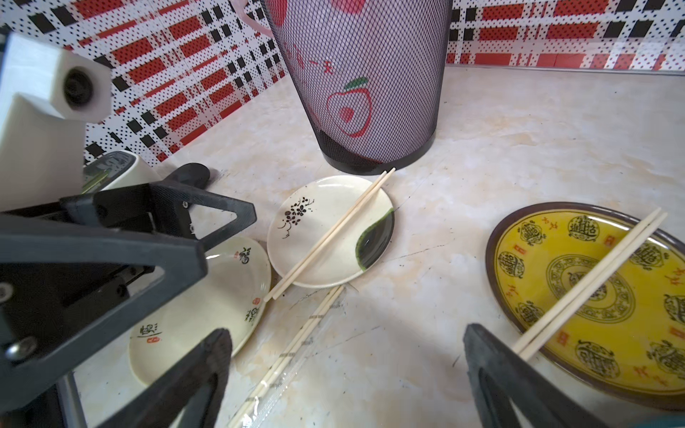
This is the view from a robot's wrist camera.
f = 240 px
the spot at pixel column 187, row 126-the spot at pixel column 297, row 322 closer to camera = the spot at pixel column 297, row 322
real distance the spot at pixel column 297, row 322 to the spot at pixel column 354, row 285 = 0.065 meters
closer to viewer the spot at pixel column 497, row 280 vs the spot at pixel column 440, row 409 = the spot at pixel column 440, row 409
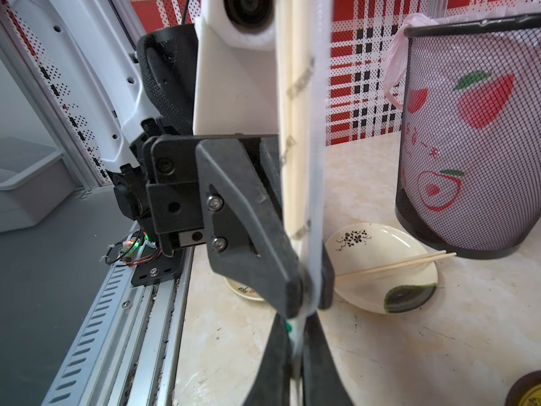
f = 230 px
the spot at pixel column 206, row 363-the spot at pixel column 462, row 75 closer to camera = the spot at pixel column 462, row 75
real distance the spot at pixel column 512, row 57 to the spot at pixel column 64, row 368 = 0.556 meters
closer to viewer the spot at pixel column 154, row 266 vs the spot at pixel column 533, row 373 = the spot at pixel column 533, row 373
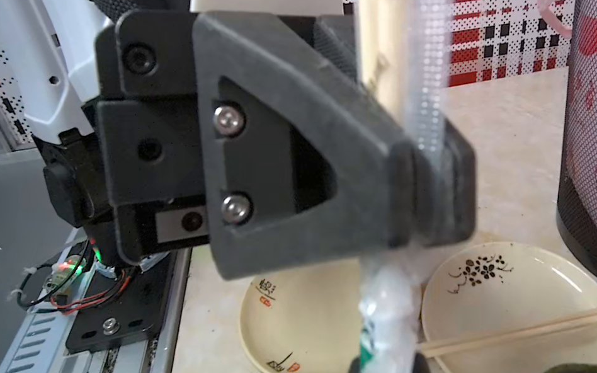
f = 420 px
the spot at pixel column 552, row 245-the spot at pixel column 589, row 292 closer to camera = the spot at pixel column 589, row 292
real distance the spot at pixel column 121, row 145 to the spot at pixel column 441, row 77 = 0.104 meters
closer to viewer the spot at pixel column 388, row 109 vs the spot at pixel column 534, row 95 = the spot at pixel column 388, row 109
